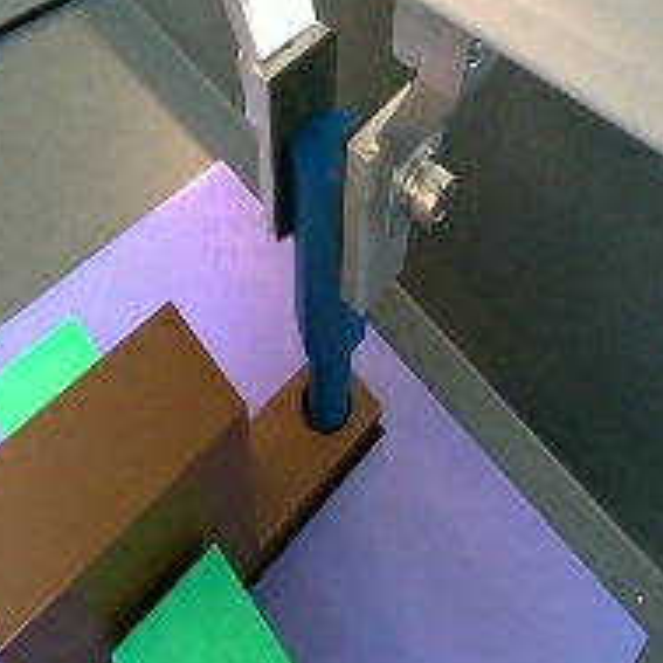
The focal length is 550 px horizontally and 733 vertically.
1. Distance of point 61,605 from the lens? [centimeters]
approximately 10.1 cm
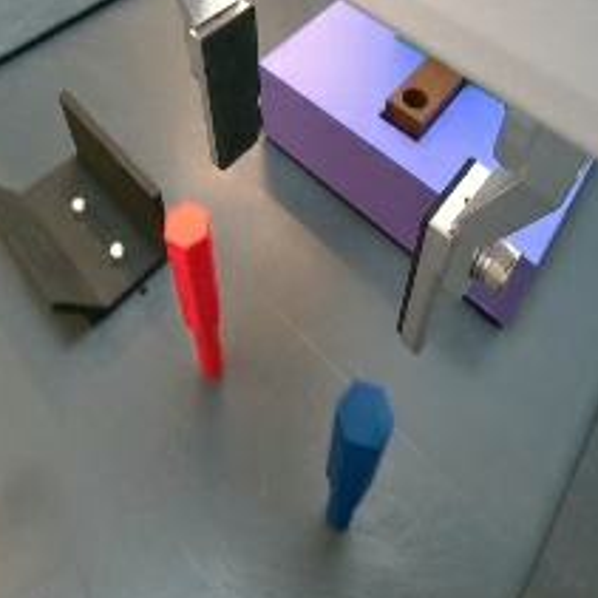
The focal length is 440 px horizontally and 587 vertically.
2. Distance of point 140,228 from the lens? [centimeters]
approximately 33.0 cm
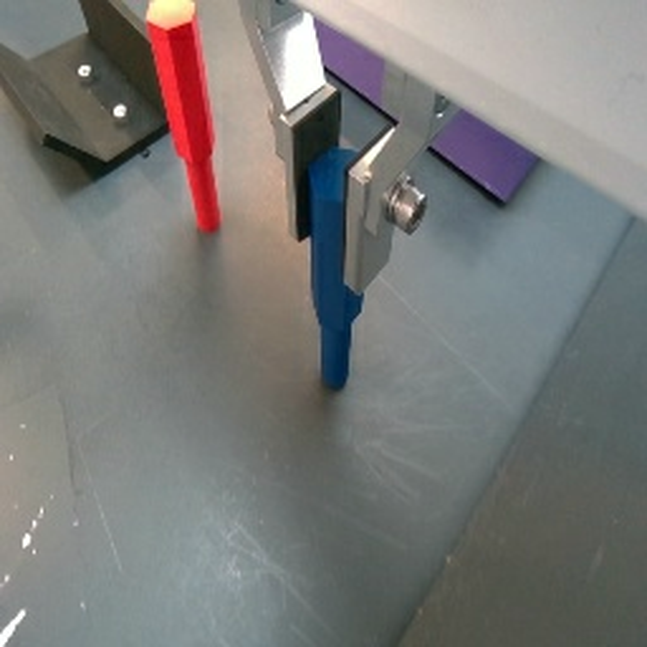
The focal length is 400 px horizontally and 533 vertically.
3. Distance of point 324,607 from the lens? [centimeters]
approximately 16.9 cm
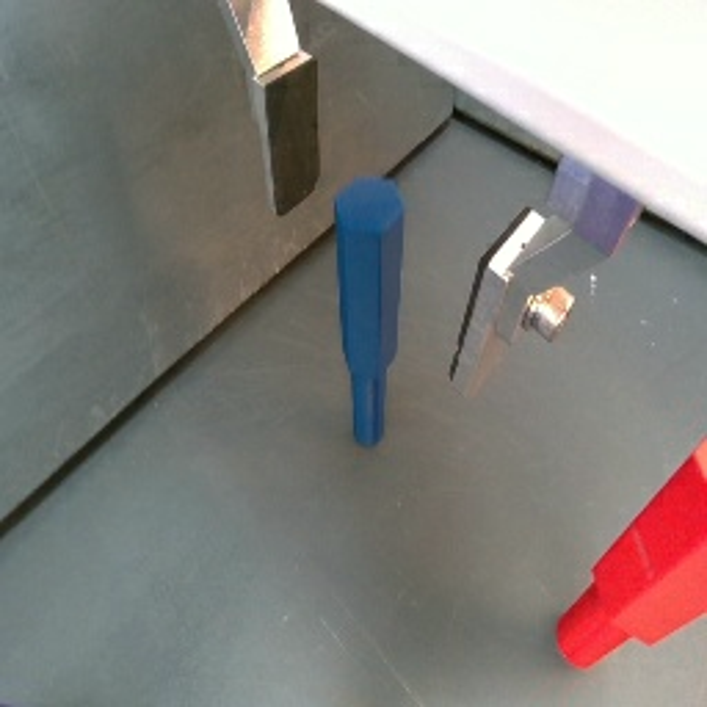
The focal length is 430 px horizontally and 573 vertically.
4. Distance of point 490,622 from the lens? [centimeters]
approximately 16.9 cm
